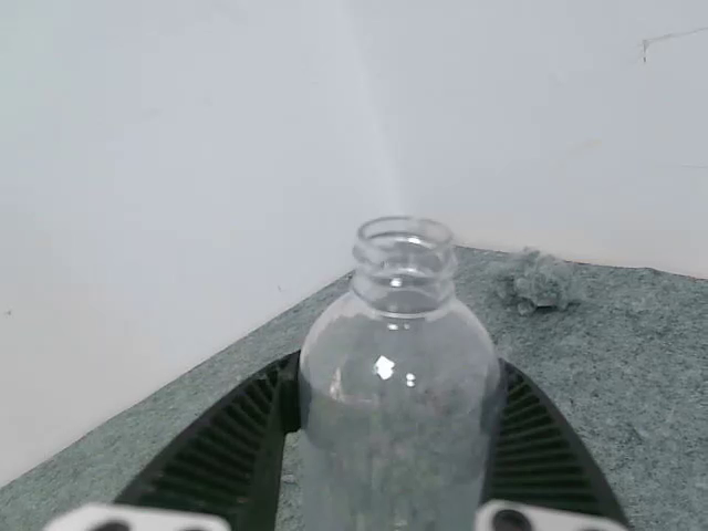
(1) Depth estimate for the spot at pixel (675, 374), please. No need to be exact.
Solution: It's roughly 313 mm from the lens.
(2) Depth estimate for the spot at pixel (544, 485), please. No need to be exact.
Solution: It's roughly 85 mm from the lens.
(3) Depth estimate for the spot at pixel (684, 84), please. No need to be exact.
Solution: It's roughly 348 mm from the lens.
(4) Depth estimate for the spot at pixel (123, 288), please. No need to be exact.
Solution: It's roughly 449 mm from the lens.
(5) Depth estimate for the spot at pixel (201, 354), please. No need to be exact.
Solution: It's roughly 506 mm from the lens.
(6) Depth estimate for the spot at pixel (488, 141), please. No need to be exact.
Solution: It's roughly 505 mm from the lens.
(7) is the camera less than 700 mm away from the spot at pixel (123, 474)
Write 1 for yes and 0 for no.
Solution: 1
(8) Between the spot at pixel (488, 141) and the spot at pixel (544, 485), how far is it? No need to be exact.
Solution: Around 460 mm.
